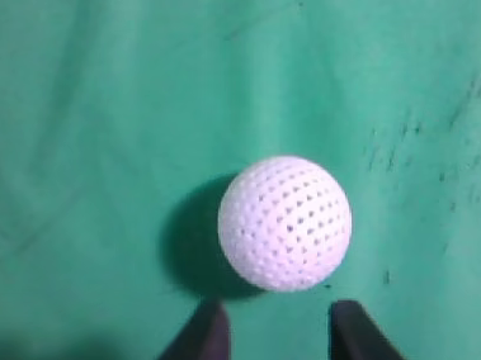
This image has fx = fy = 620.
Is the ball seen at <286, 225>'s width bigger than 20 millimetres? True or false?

True.

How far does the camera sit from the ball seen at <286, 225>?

0.172 metres.

